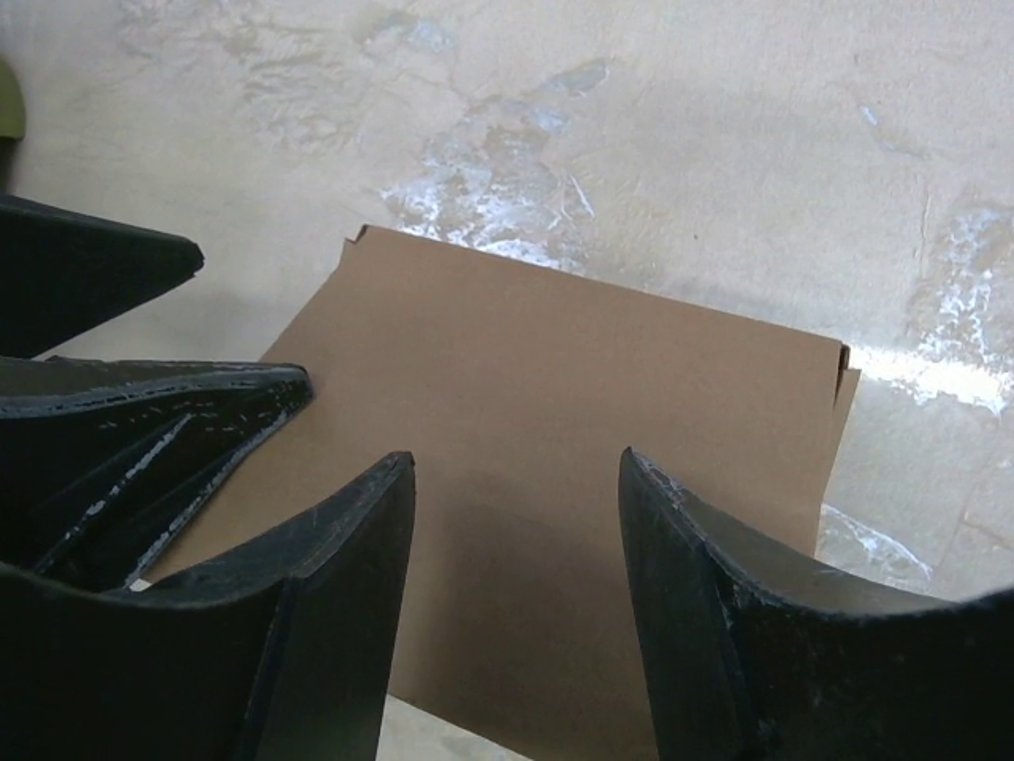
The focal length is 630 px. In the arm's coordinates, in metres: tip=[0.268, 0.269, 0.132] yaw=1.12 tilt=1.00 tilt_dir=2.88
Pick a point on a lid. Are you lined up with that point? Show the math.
Lid: at (587, 397)
Where the gripper would land, going straight down: (539, 462)
Gap right in the picture ~ 0.011 m
Gap up in the picture ~ 0.019 m
Picture right, in the arm's axes = (cos(yaw), sin(yaw)) = (cos(1.12), sin(1.12)) = (0.436, 0.900)
Picture up, in the arm's axes = (-sin(yaw), cos(yaw)) = (-0.900, 0.436)
Move = gap right * picture right + gap up * picture up = 0.011 * (0.436, 0.900) + 0.019 * (-0.900, 0.436) = (-0.012, 0.018) m
Goal = tip + move = (0.268, 0.269) + (-0.012, 0.018) = (0.256, 0.287) m
Distance to move = sqrt((-0.012)**2 + 0.018**2) = 0.022 m
Lined up (within 0.02 m)? 0.022 >= 0.02, so no
